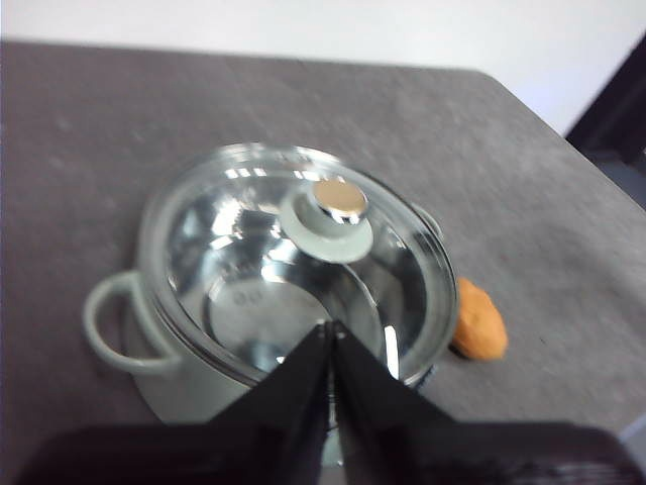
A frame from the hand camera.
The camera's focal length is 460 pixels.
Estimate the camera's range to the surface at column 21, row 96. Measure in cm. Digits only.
54.9
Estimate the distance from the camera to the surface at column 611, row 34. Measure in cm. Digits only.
127.4
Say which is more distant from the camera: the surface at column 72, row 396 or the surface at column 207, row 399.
surface at column 72, row 396
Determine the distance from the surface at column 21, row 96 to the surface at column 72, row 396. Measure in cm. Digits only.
39.3
